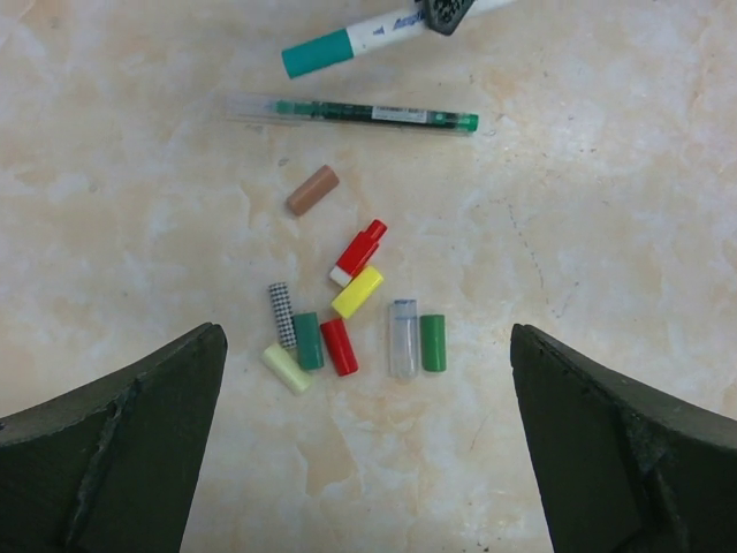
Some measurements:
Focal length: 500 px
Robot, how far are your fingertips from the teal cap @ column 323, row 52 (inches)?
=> 5.2 inches
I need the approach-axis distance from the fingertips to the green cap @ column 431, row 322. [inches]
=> 2.8 inches
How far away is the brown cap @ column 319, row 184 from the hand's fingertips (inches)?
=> 5.6 inches
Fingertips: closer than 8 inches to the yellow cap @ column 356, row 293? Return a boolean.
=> true
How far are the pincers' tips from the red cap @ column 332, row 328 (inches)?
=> 4.7 inches
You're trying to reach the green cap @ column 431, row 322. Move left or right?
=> right
